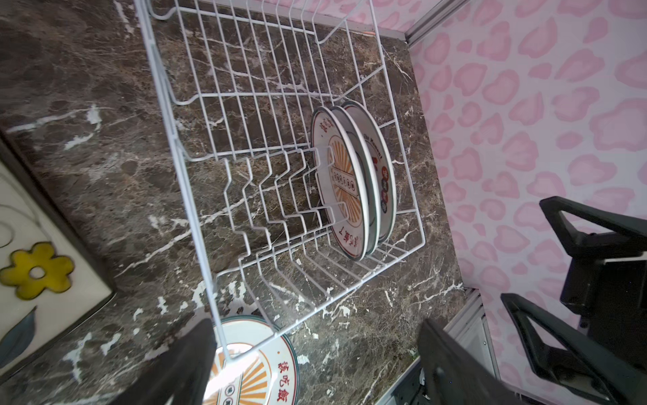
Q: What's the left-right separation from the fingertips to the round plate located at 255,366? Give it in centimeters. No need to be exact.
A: 9cm to the left.
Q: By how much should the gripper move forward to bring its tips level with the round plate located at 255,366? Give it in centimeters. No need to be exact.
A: 12cm.
